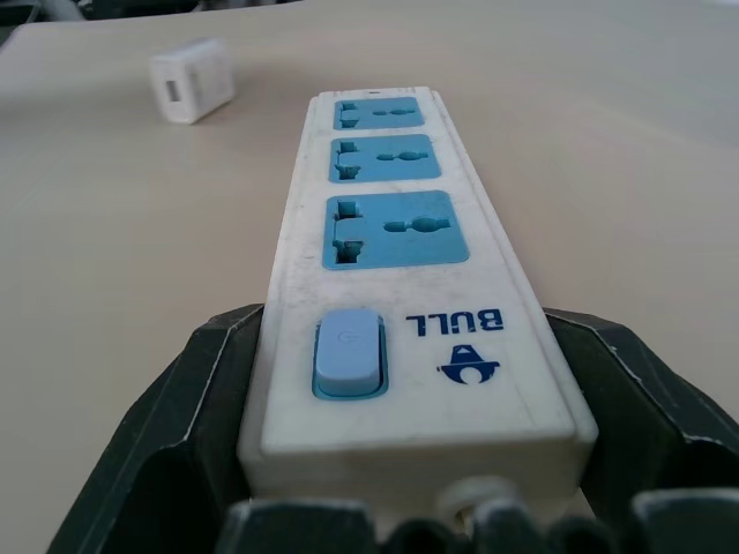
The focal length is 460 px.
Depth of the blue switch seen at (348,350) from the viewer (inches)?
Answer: 2.9
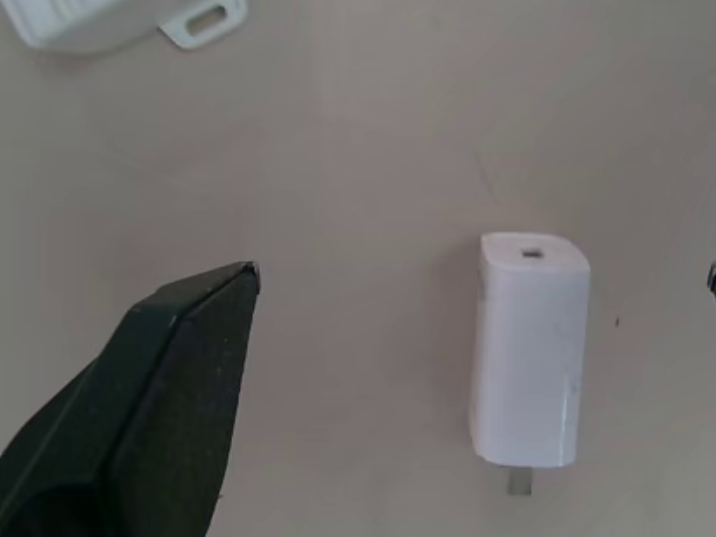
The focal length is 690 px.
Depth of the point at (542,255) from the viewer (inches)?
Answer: 6.1
